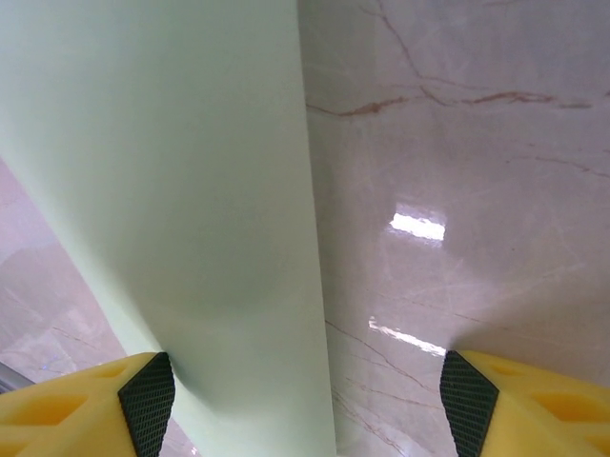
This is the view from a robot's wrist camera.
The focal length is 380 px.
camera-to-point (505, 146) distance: 6.4 cm
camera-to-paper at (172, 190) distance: 9.0 cm
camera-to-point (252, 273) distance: 9.6 cm
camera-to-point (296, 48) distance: 7.1 cm
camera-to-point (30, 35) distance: 8.2 cm
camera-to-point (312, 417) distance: 12.5 cm
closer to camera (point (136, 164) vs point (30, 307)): Point (136, 164)
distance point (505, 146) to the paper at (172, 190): 7.1 cm
